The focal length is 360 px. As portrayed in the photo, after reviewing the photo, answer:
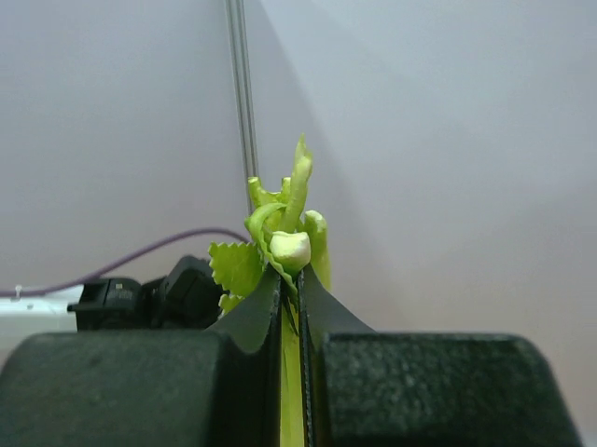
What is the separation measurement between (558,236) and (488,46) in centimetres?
31.4

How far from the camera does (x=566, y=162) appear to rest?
0.520 meters

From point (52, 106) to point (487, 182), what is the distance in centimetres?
80.0

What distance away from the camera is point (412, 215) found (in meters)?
0.725

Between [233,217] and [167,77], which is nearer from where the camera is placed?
[167,77]

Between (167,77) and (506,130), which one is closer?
(506,130)

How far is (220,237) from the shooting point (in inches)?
40.28

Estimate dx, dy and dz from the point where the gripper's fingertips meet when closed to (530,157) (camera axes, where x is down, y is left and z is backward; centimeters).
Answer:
(-11.9, -36.5, -40.2)

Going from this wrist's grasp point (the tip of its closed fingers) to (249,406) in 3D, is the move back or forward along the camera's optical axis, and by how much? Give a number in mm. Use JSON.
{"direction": "back", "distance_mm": 101}

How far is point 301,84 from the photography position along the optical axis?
2.698 feet

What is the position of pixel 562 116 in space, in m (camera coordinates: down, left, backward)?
(-0.150, -0.381, -0.509)

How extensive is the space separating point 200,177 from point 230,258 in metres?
0.818

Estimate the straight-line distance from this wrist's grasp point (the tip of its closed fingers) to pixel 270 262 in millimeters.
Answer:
16

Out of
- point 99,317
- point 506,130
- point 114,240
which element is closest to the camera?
point 99,317

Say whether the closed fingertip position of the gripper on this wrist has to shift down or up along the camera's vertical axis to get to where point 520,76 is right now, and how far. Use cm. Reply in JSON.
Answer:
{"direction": "up", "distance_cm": 23.6}

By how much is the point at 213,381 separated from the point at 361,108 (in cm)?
75.7

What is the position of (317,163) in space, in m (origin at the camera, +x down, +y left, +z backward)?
(-0.139, -0.055, -0.860)

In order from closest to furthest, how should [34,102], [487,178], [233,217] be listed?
[487,178] → [34,102] → [233,217]

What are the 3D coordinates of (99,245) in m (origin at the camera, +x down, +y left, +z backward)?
(0.052, 0.430, -0.790)

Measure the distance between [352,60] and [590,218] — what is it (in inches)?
19.29

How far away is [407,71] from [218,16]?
1.645 ft

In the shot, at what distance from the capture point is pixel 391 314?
85.0 centimetres

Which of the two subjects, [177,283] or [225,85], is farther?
[225,85]

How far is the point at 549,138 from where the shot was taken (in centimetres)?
52.6

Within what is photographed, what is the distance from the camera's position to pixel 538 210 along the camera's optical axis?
56.4 cm

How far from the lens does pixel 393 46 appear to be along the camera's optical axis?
65.2cm

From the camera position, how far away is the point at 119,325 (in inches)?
14.87
